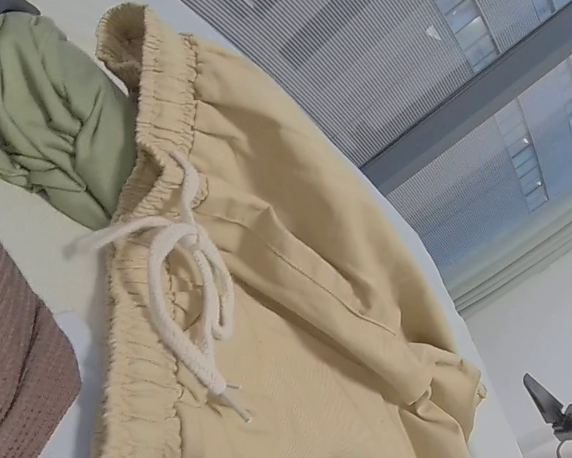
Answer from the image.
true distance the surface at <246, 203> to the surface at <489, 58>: 158.4 centimetres
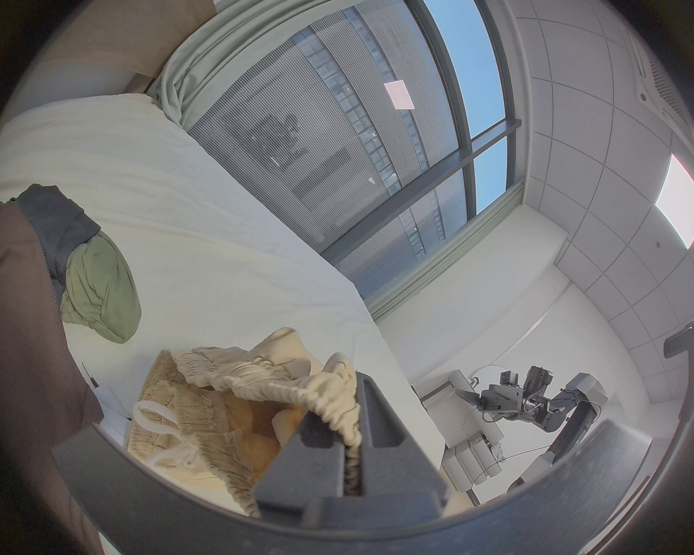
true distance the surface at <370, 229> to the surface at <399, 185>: 46.1 centimetres
